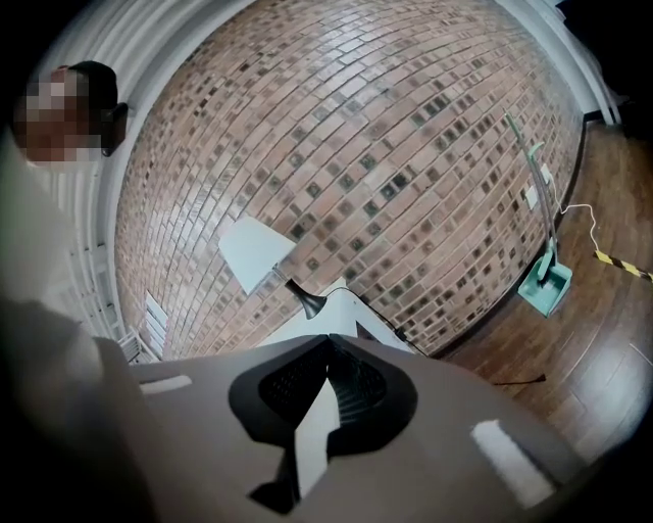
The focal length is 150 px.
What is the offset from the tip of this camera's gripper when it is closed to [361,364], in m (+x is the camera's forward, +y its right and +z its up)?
(-0.036, 0.025, -0.002)

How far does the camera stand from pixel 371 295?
584 millimetres

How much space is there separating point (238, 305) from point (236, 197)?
50.1cm

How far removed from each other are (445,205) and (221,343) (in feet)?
4.47

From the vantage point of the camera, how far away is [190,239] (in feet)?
1.97

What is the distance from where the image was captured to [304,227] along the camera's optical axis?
0.53 metres

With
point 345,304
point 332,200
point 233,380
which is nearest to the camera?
point 233,380

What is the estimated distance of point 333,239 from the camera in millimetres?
538

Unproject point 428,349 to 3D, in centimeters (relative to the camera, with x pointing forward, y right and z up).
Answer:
(64.6, 51.8, -46.9)

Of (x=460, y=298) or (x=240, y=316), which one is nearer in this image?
(x=460, y=298)

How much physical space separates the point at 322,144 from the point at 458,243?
0.61m

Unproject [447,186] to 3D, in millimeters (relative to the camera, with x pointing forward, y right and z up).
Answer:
(436, 425, 261)

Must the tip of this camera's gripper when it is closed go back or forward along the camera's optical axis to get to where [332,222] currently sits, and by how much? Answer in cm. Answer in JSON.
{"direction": "forward", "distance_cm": 41.3}

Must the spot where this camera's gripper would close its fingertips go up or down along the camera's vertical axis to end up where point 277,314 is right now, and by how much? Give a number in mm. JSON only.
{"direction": "down", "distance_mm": 197}

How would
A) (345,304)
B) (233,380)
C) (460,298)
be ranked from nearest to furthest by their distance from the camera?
(233,380), (345,304), (460,298)

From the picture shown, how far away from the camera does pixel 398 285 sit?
1.838 ft

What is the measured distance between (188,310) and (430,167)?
4.702ft

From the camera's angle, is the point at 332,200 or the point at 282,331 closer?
the point at 332,200

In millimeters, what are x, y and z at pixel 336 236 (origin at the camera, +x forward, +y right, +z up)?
(533, 28, 81)

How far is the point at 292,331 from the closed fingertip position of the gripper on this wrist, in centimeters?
46.4

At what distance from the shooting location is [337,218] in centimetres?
51.4

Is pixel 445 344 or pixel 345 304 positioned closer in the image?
pixel 345 304

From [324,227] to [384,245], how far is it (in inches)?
8.61

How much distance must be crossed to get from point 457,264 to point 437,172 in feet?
1.18

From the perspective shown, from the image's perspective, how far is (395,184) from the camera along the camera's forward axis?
1.511 feet

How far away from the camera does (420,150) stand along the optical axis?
0.41 m

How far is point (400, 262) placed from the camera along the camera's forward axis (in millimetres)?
534
